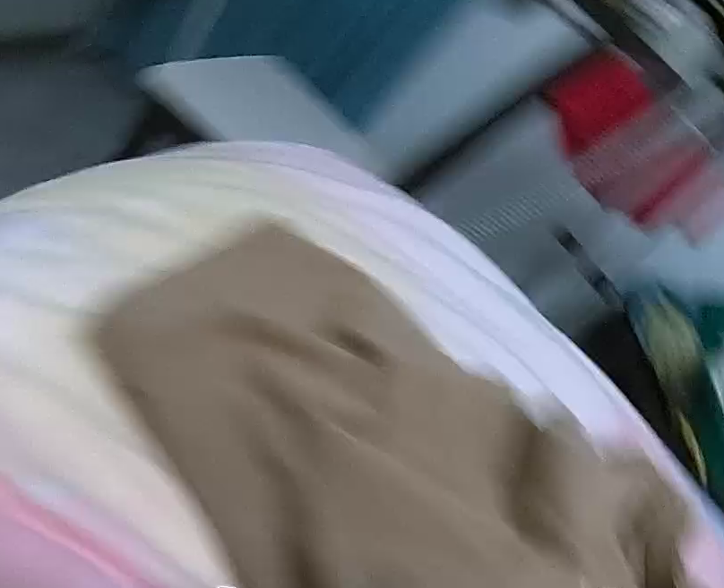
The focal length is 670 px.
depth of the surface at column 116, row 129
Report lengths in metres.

1.537

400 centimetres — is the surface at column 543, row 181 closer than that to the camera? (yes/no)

Yes

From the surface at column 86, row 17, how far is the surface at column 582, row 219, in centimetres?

143.1

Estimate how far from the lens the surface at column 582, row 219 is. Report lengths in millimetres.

1131

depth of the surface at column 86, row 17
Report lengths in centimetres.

165.3

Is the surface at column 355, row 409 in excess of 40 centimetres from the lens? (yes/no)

No

